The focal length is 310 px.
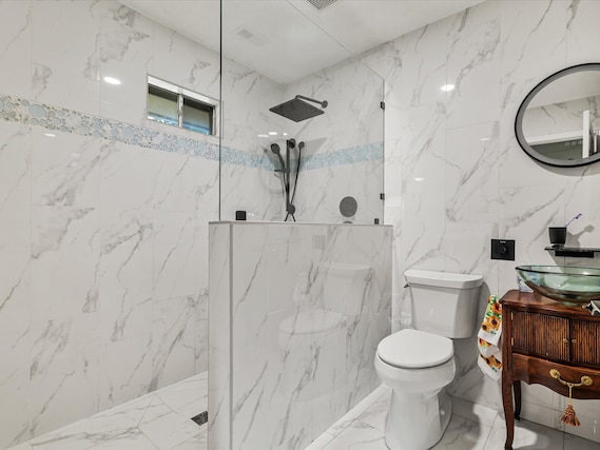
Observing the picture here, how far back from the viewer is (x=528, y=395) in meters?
1.87

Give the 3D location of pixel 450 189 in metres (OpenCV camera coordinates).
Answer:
(1.04, -0.25, 2.14)

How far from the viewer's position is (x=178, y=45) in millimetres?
2439

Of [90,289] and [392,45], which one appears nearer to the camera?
[90,289]

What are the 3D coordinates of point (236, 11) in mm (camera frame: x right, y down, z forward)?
(-294, -1002, 1482)

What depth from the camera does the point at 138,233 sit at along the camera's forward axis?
224cm

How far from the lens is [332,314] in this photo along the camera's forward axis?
1.87 m

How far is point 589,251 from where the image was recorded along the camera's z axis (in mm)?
1613

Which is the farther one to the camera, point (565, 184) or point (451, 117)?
point (451, 117)

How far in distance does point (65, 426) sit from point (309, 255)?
5.80ft

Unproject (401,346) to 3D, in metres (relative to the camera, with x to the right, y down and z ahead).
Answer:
(0.56, 0.67, 1.72)

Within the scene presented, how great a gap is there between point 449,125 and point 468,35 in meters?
0.59

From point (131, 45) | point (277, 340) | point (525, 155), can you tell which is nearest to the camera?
point (277, 340)

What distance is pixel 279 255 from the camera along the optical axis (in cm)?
157

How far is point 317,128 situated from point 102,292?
1720mm

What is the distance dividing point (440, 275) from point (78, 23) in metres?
2.77

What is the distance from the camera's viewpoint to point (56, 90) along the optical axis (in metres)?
1.89

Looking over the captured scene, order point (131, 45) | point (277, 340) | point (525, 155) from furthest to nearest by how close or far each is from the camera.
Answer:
point (131, 45) > point (525, 155) > point (277, 340)

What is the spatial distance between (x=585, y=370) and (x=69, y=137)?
2962 mm

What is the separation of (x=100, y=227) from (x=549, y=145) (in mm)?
2788

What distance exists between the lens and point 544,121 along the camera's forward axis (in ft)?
5.87

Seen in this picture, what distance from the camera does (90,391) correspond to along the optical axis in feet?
6.58

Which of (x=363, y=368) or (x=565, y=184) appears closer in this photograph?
(x=565, y=184)
